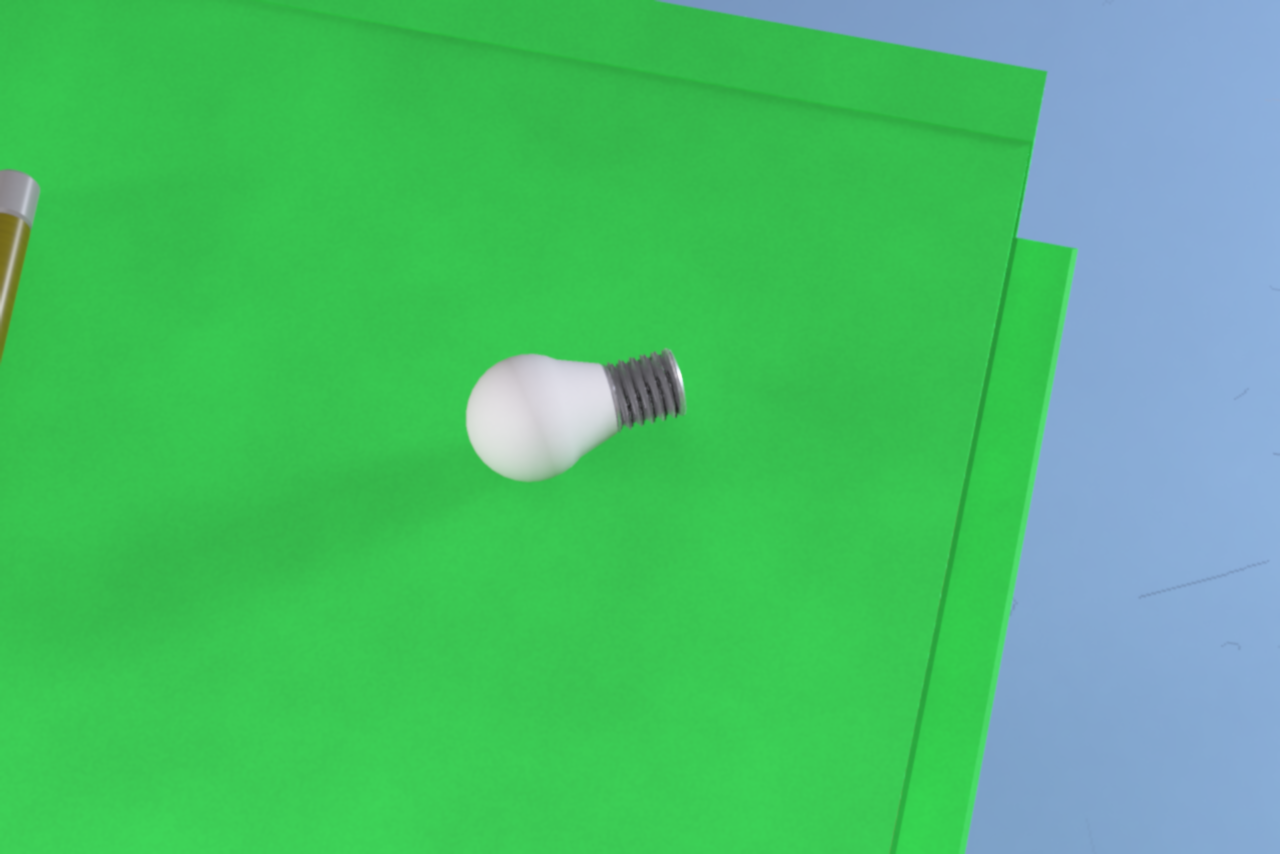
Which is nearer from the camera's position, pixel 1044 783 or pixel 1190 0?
pixel 1044 783

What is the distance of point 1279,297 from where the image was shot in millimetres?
1047

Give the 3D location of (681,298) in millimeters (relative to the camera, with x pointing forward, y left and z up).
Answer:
(555, -7, 22)

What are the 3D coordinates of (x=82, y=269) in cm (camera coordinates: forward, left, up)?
(55.8, 9.7, 2.7)

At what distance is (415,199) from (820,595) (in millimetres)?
104

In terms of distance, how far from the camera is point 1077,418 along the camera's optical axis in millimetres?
1025

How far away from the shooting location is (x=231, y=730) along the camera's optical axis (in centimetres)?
51.5

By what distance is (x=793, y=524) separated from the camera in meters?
0.533

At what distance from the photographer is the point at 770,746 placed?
51.4cm

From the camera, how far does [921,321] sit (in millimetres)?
553

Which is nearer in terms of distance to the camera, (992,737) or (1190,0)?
(992,737)

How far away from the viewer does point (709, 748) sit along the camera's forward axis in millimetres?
513

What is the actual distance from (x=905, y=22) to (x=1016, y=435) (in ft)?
1.833

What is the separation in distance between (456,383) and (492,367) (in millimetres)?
19

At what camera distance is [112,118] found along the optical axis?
574 millimetres

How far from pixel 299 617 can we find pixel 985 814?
46.8cm

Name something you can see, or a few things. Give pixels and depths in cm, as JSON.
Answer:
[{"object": "bulb", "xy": [565, 409], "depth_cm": 52.3}]

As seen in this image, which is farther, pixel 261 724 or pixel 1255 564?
pixel 1255 564
